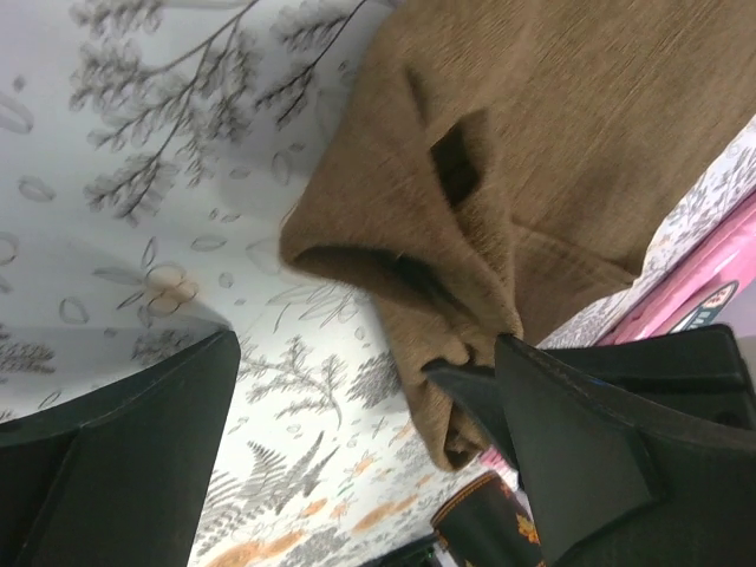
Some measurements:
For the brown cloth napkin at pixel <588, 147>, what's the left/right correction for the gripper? Maybe 9.0 centimetres to the right.
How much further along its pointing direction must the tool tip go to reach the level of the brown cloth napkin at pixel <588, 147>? Around 8.1 centimetres forward.
